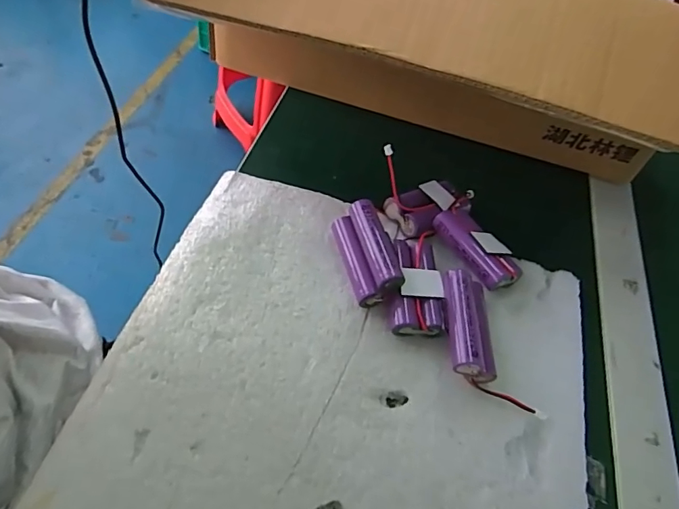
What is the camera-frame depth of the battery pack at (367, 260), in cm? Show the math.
Opposite edges: (351, 204), (384, 298)
Actual span across the view ≈ 6.7 cm
Span in the image = √((384 − 351)² + (298 − 204)²) = 100 px
Focal length ≈ 480 px
Depth = focal length × actual span / span in the image = 480 × 6.7 / 100 = 32.2 cm
